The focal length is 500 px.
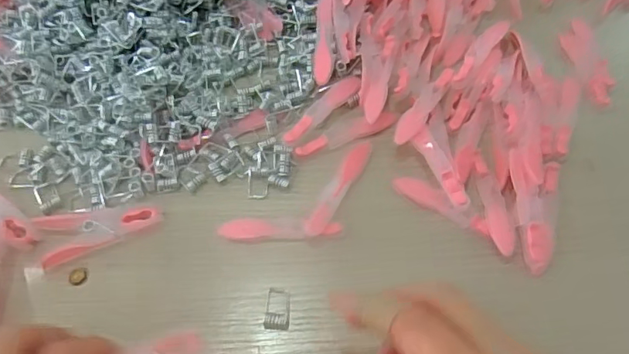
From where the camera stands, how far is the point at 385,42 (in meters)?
0.38

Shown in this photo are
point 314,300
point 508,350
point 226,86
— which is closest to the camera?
point 508,350

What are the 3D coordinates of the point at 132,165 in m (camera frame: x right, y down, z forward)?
(-0.121, -0.007, 0.336)

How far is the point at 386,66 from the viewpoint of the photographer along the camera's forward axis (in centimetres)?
36.3

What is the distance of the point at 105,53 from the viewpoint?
37.0cm

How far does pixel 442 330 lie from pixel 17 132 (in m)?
0.32

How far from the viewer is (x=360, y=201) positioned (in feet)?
1.08

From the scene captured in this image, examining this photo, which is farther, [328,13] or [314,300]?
[328,13]

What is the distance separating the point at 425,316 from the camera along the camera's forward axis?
0.21 metres

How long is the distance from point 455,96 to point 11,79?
32.9 cm

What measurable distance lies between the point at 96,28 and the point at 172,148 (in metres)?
0.12

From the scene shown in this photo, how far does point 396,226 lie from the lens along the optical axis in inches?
12.61

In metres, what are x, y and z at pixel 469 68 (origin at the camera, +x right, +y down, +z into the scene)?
(0.112, -0.078, 0.363)

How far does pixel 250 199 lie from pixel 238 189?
0.46 inches

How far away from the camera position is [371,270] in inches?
12.04

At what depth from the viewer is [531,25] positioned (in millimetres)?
399

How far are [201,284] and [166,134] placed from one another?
110 millimetres

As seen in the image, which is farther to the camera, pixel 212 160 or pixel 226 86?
pixel 226 86

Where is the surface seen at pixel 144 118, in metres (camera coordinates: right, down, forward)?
(-0.117, -0.040, 0.345)

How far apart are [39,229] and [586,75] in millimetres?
397

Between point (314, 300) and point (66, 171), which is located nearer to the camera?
point (314, 300)

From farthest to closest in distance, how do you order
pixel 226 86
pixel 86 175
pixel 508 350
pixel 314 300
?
pixel 226 86 → pixel 86 175 → pixel 314 300 → pixel 508 350

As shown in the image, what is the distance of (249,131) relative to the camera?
0.36 metres
